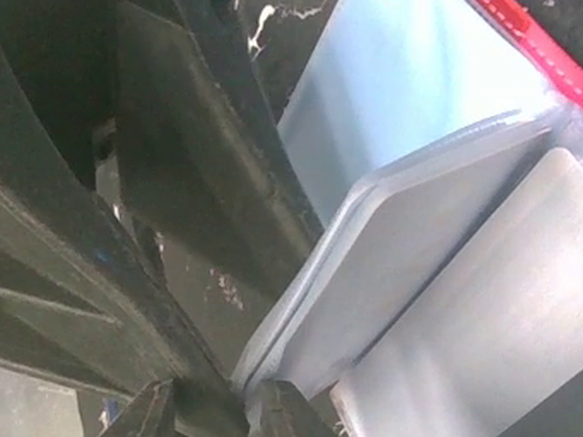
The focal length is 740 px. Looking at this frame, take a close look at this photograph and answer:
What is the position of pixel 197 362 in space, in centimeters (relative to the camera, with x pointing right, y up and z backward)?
(-1.8, -2.8, -14.1)

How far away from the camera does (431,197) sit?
0.134 meters

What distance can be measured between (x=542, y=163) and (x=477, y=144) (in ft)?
0.070

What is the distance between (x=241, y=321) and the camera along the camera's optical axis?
10.27 inches

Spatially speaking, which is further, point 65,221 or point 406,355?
point 406,355

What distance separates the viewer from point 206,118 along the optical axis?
0.164m

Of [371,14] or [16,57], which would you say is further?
[371,14]

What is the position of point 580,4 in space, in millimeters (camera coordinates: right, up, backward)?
(54, 40, -151)

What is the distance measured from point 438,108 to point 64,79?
3.37 inches

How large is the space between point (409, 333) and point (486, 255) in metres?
0.029

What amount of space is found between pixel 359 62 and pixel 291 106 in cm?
3.5

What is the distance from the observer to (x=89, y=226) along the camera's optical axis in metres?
0.133

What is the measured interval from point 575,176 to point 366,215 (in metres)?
0.044

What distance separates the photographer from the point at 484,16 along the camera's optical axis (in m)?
0.168

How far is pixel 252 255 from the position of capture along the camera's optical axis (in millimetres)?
177

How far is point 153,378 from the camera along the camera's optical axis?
0.484ft

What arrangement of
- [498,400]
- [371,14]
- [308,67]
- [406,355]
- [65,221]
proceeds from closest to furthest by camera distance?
[65,221] → [498,400] → [406,355] → [371,14] → [308,67]

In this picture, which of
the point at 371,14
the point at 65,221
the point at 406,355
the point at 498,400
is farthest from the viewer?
the point at 371,14

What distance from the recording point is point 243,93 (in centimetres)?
16.6

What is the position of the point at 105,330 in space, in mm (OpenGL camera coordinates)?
(-38, -23, -148)

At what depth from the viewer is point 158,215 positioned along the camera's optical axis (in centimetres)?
19.4

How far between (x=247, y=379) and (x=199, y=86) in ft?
0.206

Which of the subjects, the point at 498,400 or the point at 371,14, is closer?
the point at 498,400
